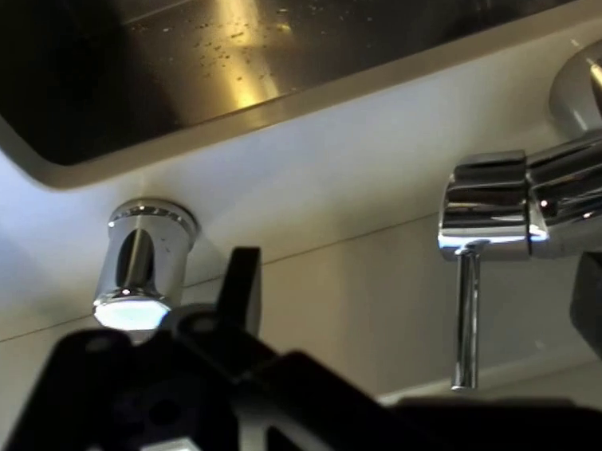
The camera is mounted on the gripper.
Would you say point (531,325) sits under 8.7in away from the camera? Answer in JSON. -> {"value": false}
How far is the metal cap at (144,259) to the thin lever at (466,327) in inches? Answer in JSON. -> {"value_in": 6.1}
Is the thin lever at (466,327) at less than 5.2in from the camera? Answer in JSON. -> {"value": false}
closest to cam between the metal cap at (144,259) and point (554,182)? Answer in JSON. -> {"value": "point (554,182)"}
Who's farther from the camera here, point (45,386) or point (9,45)? Answer in JSON. -> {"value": "point (9,45)"}
Who is nearer to the camera, point (368,335) or point (238,52)? Answer in JSON. -> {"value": "point (368,335)"}
